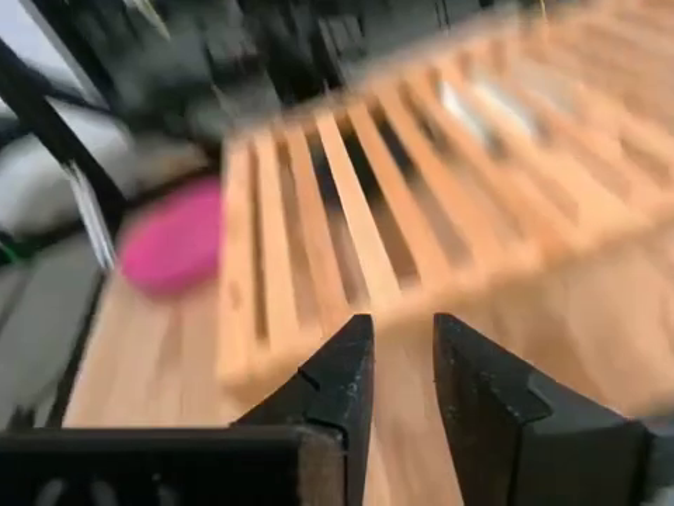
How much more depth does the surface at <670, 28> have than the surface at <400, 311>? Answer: 8.1 cm
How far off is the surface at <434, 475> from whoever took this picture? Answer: 31.2 cm
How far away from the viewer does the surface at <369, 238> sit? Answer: 25.1 cm
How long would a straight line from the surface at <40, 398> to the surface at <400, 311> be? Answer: 48.9 cm
